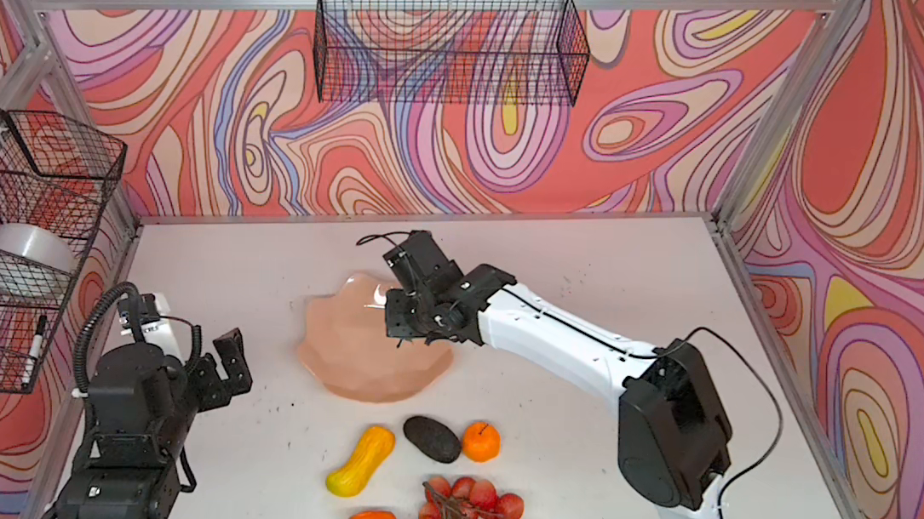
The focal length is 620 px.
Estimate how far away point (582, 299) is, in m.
1.13
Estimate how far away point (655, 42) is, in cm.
101.9
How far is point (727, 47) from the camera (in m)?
1.02
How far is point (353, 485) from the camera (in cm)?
86.3
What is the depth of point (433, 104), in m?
1.11
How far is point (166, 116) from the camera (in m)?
1.10
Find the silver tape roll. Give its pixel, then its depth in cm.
(44, 245), 75.6 cm
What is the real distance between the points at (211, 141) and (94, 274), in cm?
32.8
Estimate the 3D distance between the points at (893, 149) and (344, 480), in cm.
87.3
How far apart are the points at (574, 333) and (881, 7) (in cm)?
72.7
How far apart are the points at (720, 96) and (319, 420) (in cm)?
87.8
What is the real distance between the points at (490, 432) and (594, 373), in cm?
36.5
